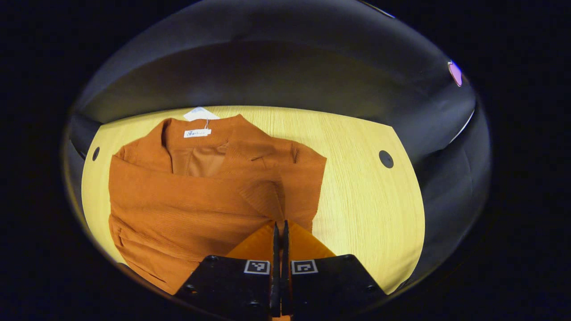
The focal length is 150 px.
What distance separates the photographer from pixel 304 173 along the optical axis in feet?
0.69

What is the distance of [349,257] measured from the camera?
6.3cm

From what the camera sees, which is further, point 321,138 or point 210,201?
point 321,138

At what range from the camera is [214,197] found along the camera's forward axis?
17.1 cm

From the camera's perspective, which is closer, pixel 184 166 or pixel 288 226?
pixel 288 226

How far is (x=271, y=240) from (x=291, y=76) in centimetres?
26.4

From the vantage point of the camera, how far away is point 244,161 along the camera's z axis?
203mm

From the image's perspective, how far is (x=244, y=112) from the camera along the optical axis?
25.7cm

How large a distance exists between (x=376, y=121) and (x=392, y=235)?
0.33 metres

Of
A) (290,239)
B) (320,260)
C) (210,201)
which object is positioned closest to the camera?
(320,260)

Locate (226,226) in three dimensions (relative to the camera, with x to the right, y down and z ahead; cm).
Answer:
(-7.3, 9.2, 15.5)

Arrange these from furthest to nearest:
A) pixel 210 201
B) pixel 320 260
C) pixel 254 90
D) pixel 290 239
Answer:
pixel 254 90 > pixel 210 201 > pixel 290 239 > pixel 320 260

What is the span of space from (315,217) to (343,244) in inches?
2.94

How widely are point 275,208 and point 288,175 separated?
57mm

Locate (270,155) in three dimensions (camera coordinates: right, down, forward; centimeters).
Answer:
(-2.1, -1.3, 21.3)

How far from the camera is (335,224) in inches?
7.62

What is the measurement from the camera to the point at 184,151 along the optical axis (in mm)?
192

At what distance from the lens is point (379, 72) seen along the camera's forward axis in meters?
0.17

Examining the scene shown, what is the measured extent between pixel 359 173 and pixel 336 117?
0.499 ft

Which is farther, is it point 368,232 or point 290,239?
point 368,232

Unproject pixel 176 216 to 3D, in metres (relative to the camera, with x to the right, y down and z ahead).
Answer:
(-0.152, 0.085, 0.147)

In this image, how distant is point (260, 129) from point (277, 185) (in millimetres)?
110

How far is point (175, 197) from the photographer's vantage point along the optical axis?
15.9 centimetres
